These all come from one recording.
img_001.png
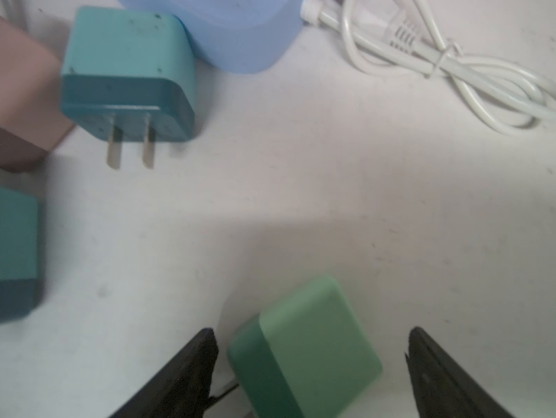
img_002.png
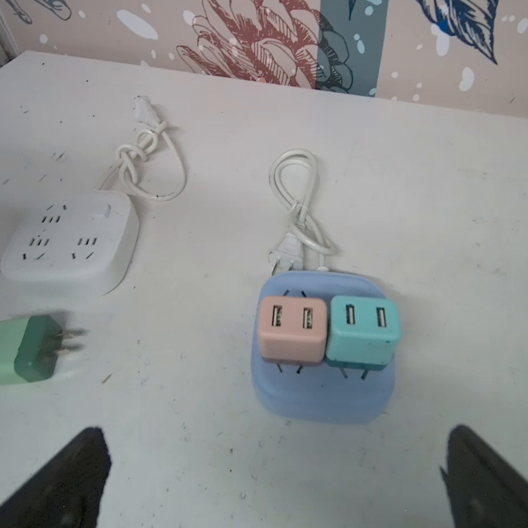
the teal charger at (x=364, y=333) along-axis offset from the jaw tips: 10.3 cm
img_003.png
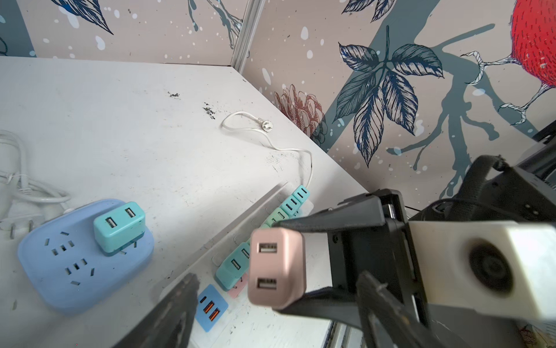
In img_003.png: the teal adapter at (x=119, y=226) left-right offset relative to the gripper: left: 16.2 cm
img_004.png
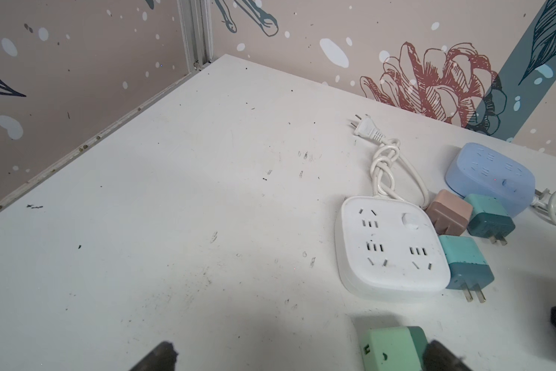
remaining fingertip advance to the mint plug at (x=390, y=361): 5.1 cm
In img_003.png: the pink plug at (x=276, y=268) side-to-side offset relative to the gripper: right: 0.1 cm
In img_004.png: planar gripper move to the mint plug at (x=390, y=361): right: 6.7 cm / down: 8.1 cm
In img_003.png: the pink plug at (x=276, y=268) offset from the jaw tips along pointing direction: 1.5 cm
